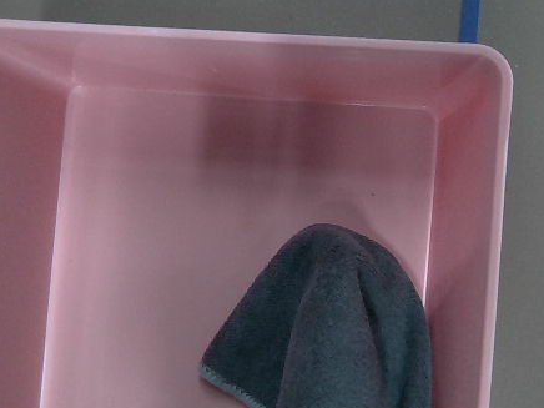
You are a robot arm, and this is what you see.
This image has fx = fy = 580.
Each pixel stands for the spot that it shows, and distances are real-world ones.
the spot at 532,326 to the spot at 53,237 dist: 11.2 in.
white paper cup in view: 0.
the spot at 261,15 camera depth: 13.5 in.
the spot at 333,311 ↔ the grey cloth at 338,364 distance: 1.0 in.
